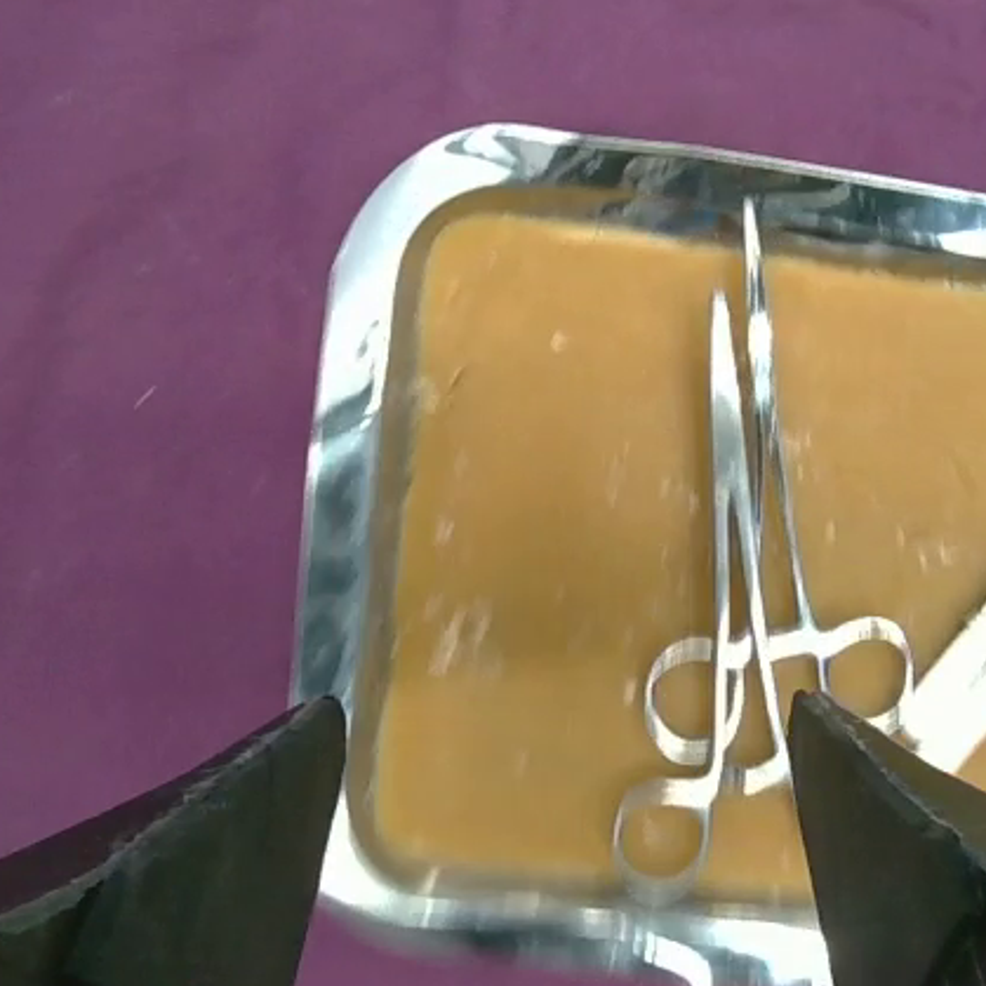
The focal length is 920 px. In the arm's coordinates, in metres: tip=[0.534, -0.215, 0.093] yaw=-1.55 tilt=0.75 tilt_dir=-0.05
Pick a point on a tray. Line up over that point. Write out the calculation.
Tray: pixel (763, 951)
Spot straight below the gripper: (562, 628)
Offset right in the image ≈ 0.049 m
Offset up in the image ≈ -0.081 m
Image right, in the arm's axes = (cos(yaw), sin(yaw)) = (cos(-1.55), sin(-1.55)) = (0.021, -1.000)
Image up, in the arm's axes = (-sin(yaw), cos(yaw)) = (1.000, 0.021)
Move = offset right × image right + offset up × image up = 0.049 × (0.021, -1.000) + (-0.081) × (1.000, 0.021) = (-0.080, -0.051) m
New position = tip + move = (0.534, -0.215) + (-0.080, -0.051) = (0.454, -0.266) m
Distance to move = √((-0.080)² + (-0.051)²) = 0.095 m
Lined up before the move (within 0.02 m)? 0.095 ≥ 0.02, so no
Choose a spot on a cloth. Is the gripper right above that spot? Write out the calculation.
Cloth: pixel (111, 180)
Spot straight below the gripper: (562, 628)
Offset right in the image ≈ -0.100 m
Offset up in the image ≈ 0.102 m
Image right, in the arm's axes = (cos(yaw), sin(yaw)) = (cos(-1.55), sin(-1.55)) = (0.021, -1.000)
Image up, in the arm's axes = (-sin(yaw), cos(yaw)) = (1.000, 0.021)
Move = offset right × image right + offset up × image up = -0.100 × (0.021, -1.000) + 0.102 × (1.000, 0.021) = (0.100, 0.102) m
New position = tip + move = (0.534, -0.215) + (0.100, 0.102) = (0.634, -0.113) m
Distance to move = √(0.100² + 0.102²) = 0.143 m
Lined up (within 0.02 m)? 0.143 ≥ 0.02, so no
